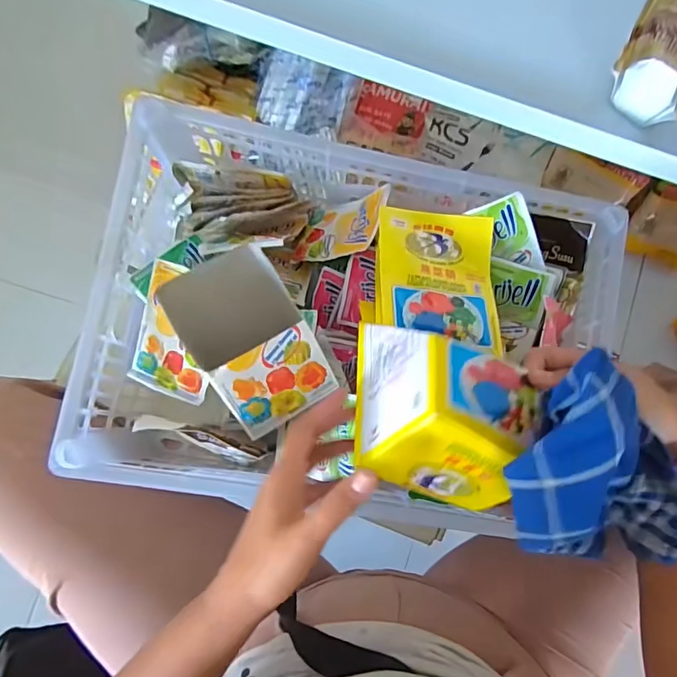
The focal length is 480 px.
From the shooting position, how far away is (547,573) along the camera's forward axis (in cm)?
39.7

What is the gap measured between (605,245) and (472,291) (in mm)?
148

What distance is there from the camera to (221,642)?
261 millimetres

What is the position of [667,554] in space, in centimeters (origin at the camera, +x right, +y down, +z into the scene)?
(21.4, 14.0, 26.8)

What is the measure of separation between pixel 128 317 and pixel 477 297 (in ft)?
1.00

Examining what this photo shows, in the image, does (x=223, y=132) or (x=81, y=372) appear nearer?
(x=81, y=372)

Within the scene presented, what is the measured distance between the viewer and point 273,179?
0.50 m

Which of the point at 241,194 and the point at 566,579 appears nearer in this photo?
the point at 566,579

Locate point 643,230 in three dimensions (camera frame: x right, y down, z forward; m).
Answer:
(0.522, -0.184, 0.770)

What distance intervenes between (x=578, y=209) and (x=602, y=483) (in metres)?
0.29

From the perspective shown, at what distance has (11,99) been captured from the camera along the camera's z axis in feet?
4.80

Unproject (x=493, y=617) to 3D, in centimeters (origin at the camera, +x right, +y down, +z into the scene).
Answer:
(14.4, 26.0, 39.9)

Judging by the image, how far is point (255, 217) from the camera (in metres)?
0.47

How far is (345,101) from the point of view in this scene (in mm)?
793

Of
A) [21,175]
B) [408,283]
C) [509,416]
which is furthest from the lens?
[21,175]

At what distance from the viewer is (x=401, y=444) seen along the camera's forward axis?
0.910ft

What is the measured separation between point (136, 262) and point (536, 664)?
504mm

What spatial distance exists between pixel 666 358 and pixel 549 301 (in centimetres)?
53.1

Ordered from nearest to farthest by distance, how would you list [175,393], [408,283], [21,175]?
[408,283] → [175,393] → [21,175]

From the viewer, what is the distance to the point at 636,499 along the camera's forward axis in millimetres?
272

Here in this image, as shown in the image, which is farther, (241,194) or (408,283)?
(241,194)

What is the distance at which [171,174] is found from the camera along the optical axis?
48.7cm

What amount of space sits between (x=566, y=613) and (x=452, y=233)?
0.35 metres
